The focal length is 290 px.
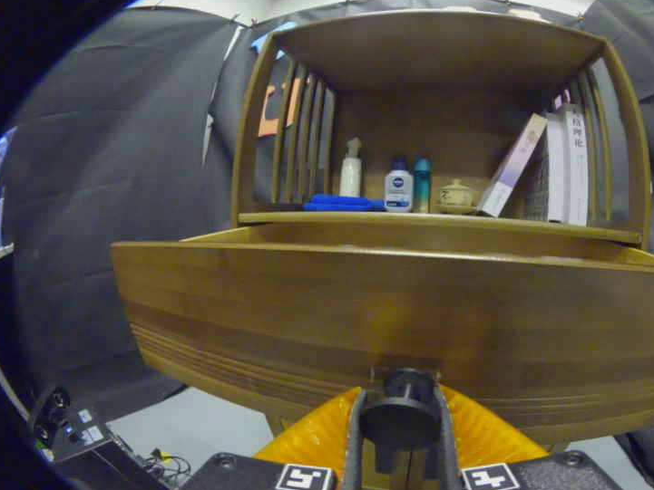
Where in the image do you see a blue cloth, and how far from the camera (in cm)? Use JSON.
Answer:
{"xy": [343, 203], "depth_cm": 55.6}

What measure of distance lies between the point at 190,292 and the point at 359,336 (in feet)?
0.369

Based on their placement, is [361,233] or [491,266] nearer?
[491,266]

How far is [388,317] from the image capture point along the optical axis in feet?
0.426

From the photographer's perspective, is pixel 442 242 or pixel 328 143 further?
pixel 328 143

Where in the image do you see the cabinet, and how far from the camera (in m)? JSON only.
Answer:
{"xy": [442, 116], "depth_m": 0.600}

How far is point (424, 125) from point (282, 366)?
2.193ft

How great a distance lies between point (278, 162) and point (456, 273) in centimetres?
44.4

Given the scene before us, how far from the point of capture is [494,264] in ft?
0.360

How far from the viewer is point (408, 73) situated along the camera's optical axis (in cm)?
53.4

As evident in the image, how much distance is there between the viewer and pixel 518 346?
4.33 inches

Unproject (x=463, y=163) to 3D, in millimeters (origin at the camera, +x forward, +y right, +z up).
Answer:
(594, 297, 225)

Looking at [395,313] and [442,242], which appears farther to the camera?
[442,242]

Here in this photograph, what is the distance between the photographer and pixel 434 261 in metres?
0.119

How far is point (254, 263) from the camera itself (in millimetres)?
149

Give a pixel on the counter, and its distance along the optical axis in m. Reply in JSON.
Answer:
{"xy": [586, 228], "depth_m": 0.238}

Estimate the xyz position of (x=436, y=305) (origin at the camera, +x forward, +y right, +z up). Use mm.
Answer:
(121, 49, -31)

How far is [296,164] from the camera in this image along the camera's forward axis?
1.973 feet

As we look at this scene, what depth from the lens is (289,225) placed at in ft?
1.313

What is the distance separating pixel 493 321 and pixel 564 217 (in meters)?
0.437

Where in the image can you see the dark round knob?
(400,417)
